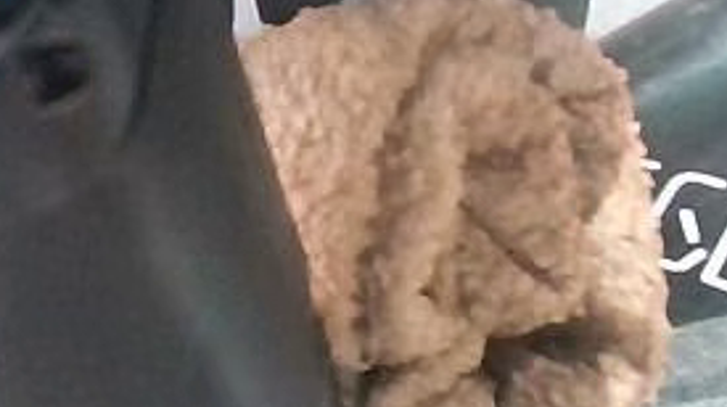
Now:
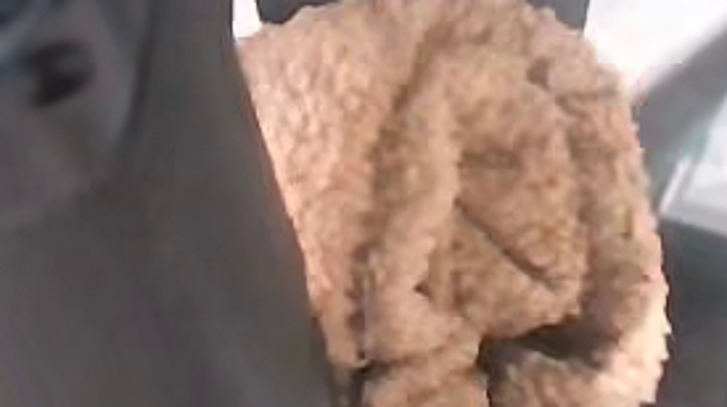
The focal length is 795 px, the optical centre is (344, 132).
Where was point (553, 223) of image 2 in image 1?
moved
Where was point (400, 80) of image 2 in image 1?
moved
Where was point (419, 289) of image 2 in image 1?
moved
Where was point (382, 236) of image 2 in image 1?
moved
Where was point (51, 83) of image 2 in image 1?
on the gripper
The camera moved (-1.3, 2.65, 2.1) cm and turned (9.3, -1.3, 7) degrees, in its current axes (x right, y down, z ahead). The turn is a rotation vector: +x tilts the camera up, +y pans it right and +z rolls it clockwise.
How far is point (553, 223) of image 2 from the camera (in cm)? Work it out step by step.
Match in image 1: it moved, so can't triangulate
Depth by eye ≈ 8.4 cm
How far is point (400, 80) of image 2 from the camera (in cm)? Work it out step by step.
Match in image 1: it moved, so can't triangulate
Depth by eye ≈ 8.2 cm
